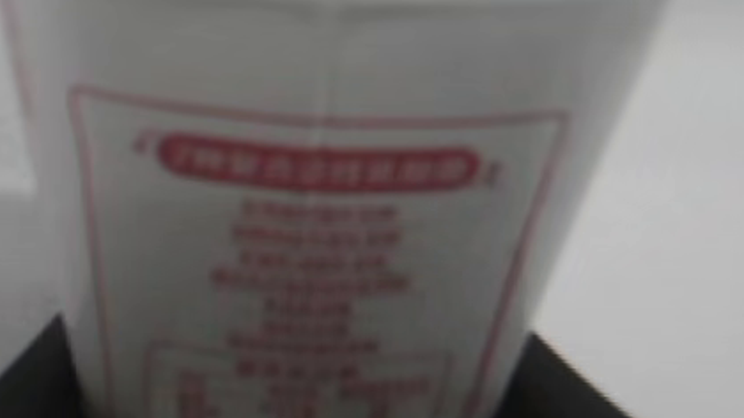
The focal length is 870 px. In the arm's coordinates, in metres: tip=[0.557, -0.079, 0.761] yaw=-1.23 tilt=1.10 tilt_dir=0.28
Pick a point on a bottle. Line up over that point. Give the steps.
Bottle: pixel (317, 80)
Spot straight below the gripper: (277, 389)
Offset right in the picture ≈ -0.005 m, after correcting for the viewing angle (in raw pixels, the point is right of the landing spot)
Offset up in the picture ≈ -0.007 m, after correcting for the viewing angle (in raw pixels, the point is above the landing spot)
Picture right, in the arm's axes = (cos(yaw), sin(yaw)) = (cos(-1.23), sin(-1.23)) = (0.334, -0.942)
Picture up, in the arm's axes = (-sin(yaw), cos(yaw)) = (0.942, 0.334)
Move = offset right × picture right + offset up × picture up = -0.005 × (0.334, -0.942) + (-0.007) × (0.942, 0.334) = (-0.008, 0.002) m
Target = tip + move = (0.557, -0.079) + (-0.008, 0.002) = (0.549, -0.077) m
Distance to move = √((-0.008)² + 0.002²) = 0.008 m
Lined up already (within 0.02 m)? 0.008 < 0.02, so yes
